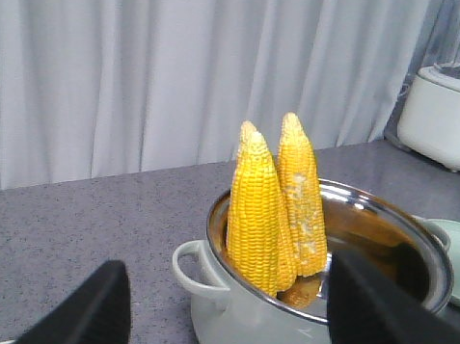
Prompt: need to line the fingers up with the corn at (x=297, y=166), which way, left or right?
Response: right

Prompt: What depth does the camera see the corn at (x=297, y=166) at? [inches]
Response: 20.6 in

